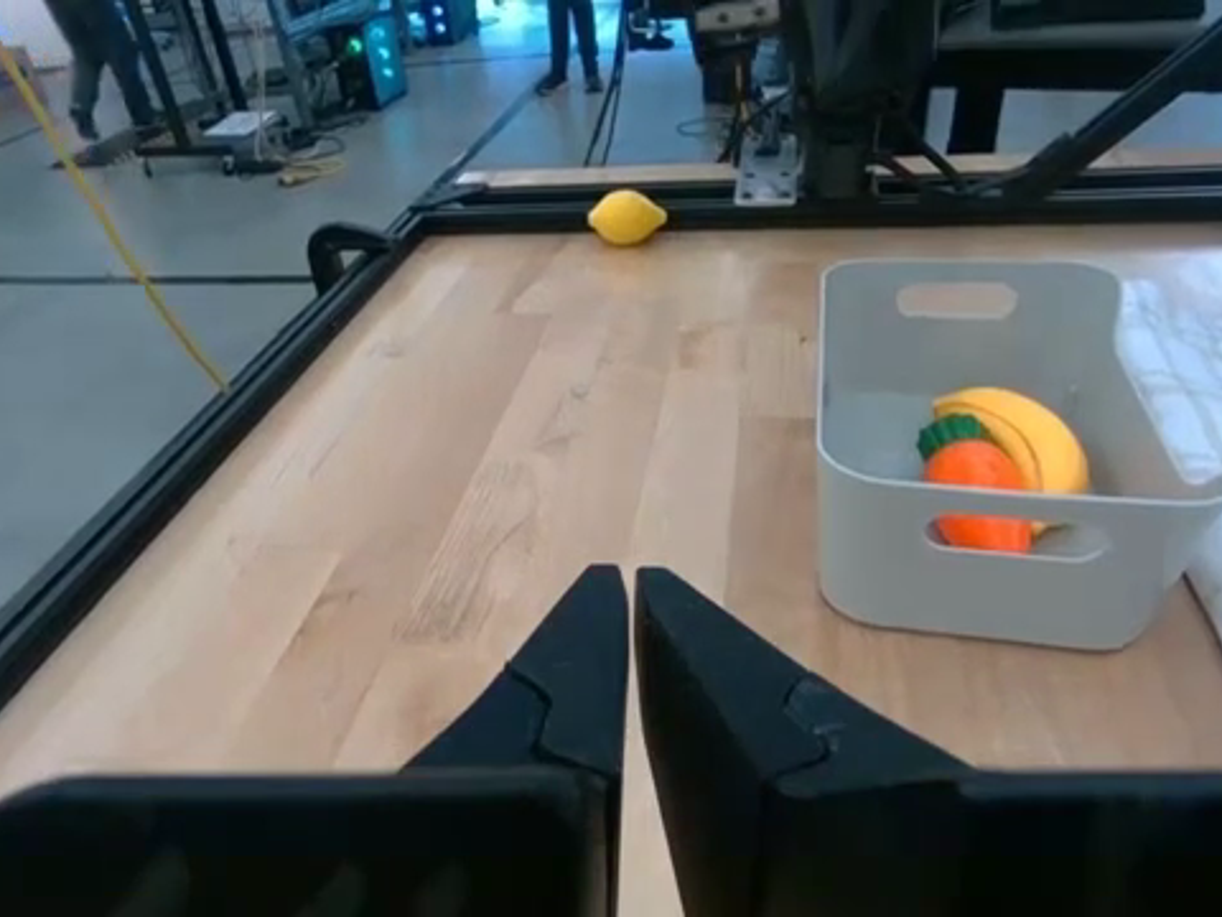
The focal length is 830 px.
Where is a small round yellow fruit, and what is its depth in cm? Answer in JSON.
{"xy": [627, 220], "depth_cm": 69.2}
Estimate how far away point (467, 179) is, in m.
0.854
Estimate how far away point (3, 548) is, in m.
2.005
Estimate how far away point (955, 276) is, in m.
0.431
